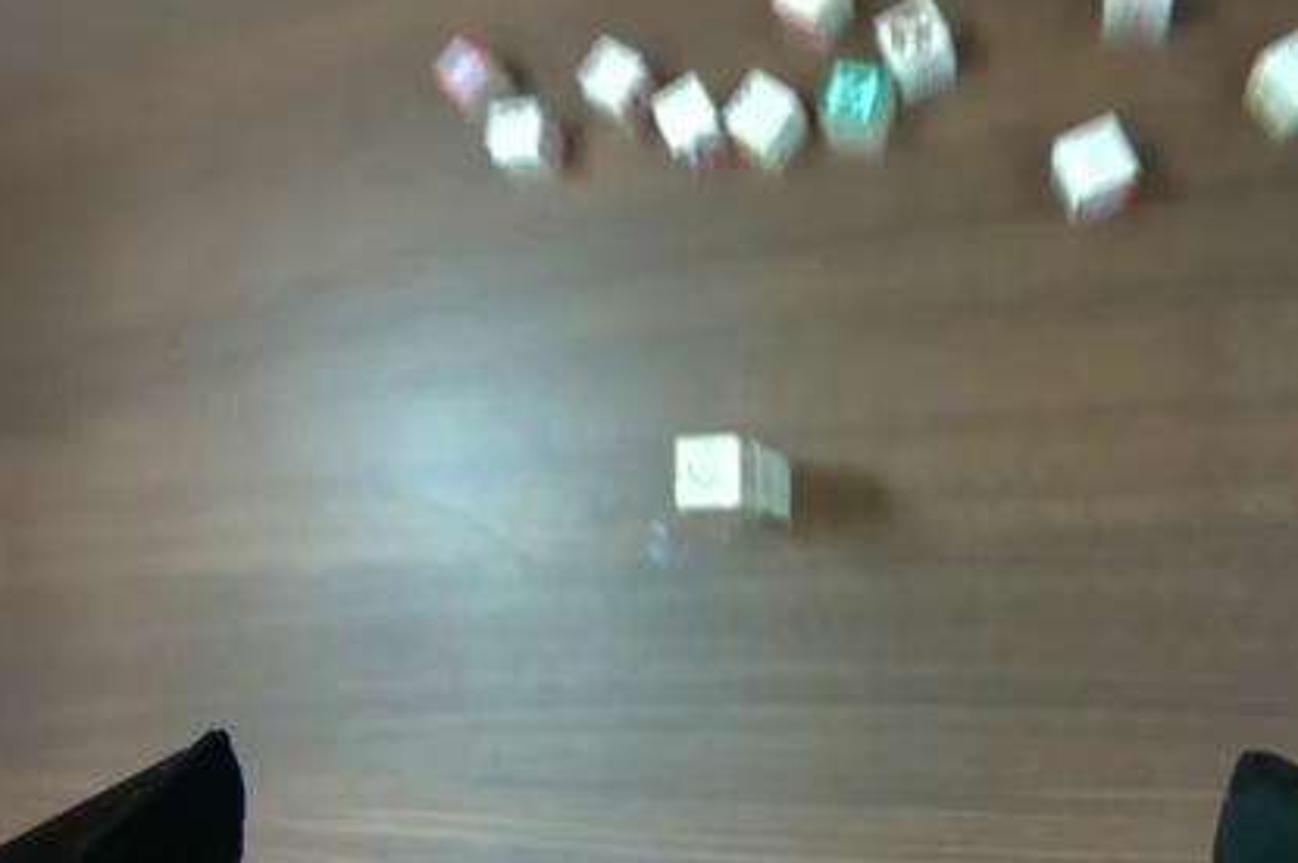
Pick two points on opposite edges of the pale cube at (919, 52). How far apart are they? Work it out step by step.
Actual size ≈ 4.9 cm
Edges: (898, 4), (938, 92)
Apparent size = √((938 − 898)² + (92 − 4)²) = 97 px
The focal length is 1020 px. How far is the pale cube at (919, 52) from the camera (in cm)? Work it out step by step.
Distance = focal length × actual size / apparent size = 1020 × 4.9 / 97 = 51.5 cm
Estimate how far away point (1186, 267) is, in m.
0.483
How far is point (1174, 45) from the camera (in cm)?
50.4
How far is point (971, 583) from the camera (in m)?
0.486
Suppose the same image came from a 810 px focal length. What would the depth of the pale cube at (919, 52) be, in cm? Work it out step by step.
Distance = focal length × actual size / apparent size = 810 × 4.9 / 97 = 40.9 cm
